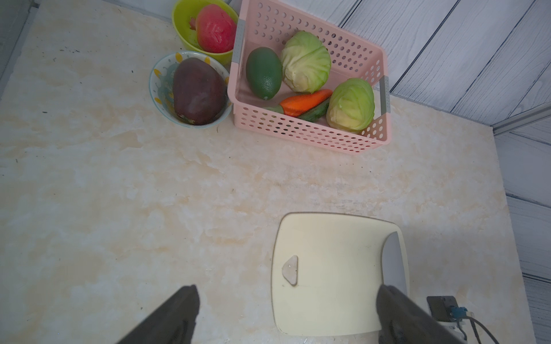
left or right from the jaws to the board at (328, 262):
right
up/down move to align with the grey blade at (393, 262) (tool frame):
down by 23.7 cm
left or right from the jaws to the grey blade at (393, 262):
right
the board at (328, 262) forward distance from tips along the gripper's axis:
18.6 cm
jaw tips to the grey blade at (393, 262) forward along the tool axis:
21.7 cm
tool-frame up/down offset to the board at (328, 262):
down by 20.1 cm
